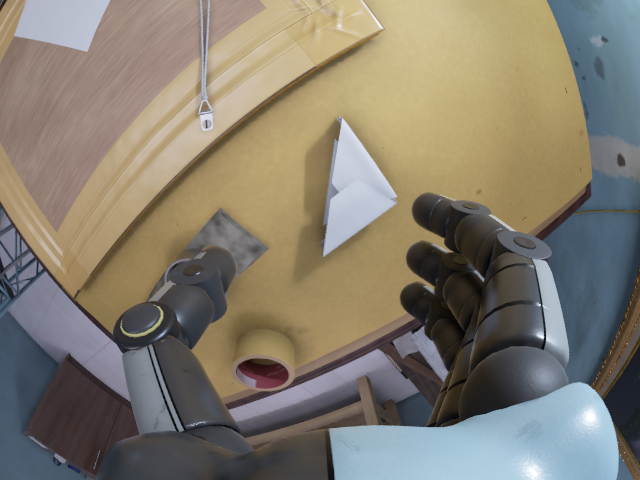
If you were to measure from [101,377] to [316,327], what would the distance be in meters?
2.351

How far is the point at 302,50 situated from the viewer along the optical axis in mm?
200

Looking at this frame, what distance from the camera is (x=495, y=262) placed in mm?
79

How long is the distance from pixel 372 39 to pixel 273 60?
105 mm

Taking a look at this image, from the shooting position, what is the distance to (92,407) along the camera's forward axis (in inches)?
51.63

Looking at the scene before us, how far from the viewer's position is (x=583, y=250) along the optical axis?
1.616 feet

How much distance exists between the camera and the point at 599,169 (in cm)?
33.4

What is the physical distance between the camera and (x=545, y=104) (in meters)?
0.254

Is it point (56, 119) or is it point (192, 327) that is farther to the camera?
point (56, 119)

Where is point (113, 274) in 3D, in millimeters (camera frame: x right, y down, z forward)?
(-291, 49, 309)

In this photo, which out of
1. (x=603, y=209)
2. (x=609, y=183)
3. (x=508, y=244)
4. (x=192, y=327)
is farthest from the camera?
(x=603, y=209)

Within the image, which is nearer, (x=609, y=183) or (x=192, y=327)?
(x=192, y=327)

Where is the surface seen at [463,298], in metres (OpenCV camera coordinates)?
(0.065, 0.027, 0.111)

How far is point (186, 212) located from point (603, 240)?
2.711 ft

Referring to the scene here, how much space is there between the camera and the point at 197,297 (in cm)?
11.3

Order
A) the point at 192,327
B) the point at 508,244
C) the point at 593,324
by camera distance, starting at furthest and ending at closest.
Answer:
1. the point at 593,324
2. the point at 192,327
3. the point at 508,244

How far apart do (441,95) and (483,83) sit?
0.208 ft

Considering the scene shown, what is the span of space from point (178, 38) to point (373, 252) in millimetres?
318

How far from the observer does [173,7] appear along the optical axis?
0.167m

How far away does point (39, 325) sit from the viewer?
1276 mm

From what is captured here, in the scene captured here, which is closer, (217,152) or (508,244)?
(508,244)

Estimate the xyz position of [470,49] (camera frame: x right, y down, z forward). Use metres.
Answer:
(0.170, -0.216, 0.225)

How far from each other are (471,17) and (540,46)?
12.3 cm
